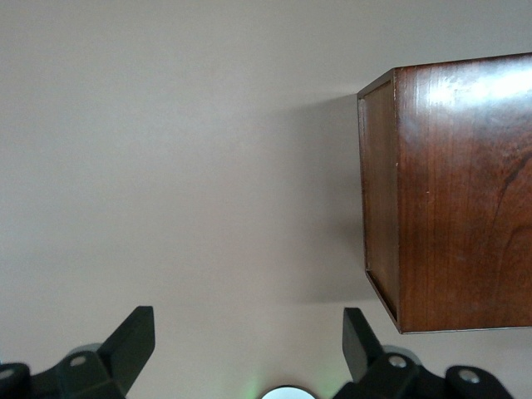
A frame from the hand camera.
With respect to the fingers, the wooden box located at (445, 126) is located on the right.
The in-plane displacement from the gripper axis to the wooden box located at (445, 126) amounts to 0.220 m right and 0.133 m up.
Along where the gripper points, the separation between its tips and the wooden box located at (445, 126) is 0.228 m.
